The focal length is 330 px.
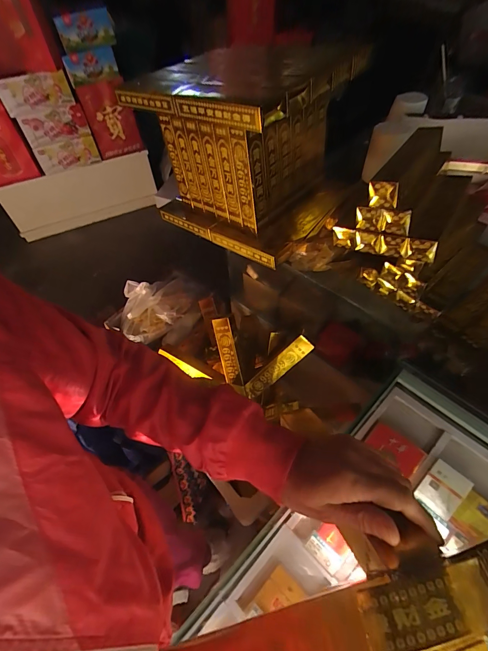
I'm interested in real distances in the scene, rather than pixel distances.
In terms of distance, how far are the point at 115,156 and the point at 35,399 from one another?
7.023 feet

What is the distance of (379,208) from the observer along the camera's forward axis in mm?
508

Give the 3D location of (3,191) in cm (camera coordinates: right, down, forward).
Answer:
(-137.1, -76.7, 187.1)

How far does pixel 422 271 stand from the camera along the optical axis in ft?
1.910

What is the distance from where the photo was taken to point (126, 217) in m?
2.279

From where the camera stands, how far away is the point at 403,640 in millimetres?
200

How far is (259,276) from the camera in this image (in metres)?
1.027

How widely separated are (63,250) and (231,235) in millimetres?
1898

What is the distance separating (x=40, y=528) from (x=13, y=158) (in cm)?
219.3

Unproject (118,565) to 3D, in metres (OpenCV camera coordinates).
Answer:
(-0.090, 0.171, 0.235)

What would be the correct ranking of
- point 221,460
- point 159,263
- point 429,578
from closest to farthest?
point 429,578, point 221,460, point 159,263

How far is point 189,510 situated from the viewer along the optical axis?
3.502 ft

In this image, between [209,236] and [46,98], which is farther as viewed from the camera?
[46,98]

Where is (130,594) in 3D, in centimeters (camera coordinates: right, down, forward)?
(-7.9, 18.7, 22.8)

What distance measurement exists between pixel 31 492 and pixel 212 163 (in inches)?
24.82

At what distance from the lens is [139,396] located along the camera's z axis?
1.118 ft

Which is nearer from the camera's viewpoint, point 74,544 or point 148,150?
point 74,544

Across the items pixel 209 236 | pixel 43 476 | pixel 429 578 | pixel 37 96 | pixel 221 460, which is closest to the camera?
pixel 43 476

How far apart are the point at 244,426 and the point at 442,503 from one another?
14.53 inches

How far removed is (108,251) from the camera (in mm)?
2298

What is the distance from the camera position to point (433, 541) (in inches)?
9.73

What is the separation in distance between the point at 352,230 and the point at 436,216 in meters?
0.133
